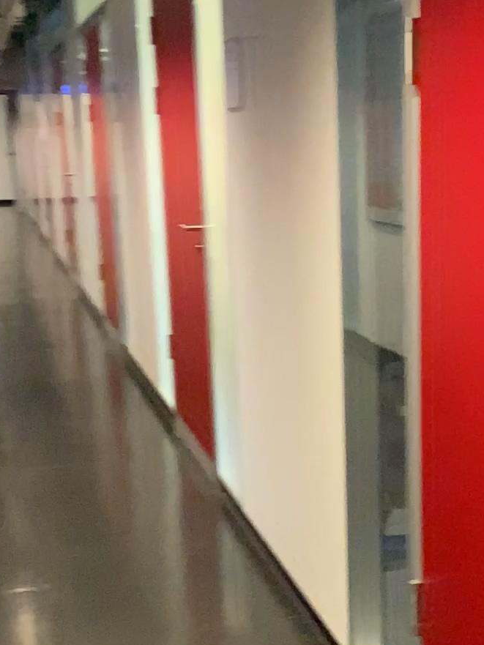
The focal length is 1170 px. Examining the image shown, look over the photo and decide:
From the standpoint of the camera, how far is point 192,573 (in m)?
3.79

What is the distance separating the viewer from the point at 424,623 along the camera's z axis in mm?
2407

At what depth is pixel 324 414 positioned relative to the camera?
9.88 ft

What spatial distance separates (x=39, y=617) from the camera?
350cm

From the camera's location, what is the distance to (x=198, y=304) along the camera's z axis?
4.58 metres

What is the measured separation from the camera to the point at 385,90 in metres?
2.67

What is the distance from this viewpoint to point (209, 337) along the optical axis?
438 cm

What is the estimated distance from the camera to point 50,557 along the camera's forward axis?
4010 millimetres

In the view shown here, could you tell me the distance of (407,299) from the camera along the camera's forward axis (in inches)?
104

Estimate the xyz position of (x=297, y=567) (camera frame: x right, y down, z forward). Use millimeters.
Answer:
(164, 724, 3401)
